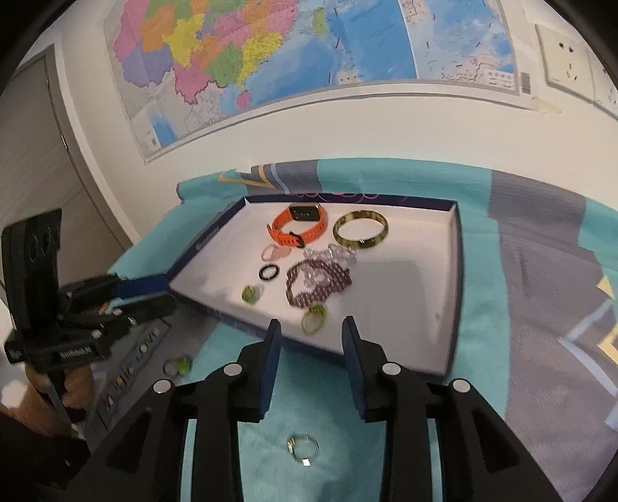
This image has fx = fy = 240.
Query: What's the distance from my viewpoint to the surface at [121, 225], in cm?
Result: 108.0 centimeters.
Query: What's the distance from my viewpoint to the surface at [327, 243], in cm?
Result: 25.8 centimeters.
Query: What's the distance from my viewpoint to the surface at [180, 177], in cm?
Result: 56.1 centimeters.
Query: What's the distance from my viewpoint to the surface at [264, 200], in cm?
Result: 33.7 centimeters.
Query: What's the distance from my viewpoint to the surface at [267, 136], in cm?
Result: 36.0 centimeters.
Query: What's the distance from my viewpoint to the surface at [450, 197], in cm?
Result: 26.4 centimeters.
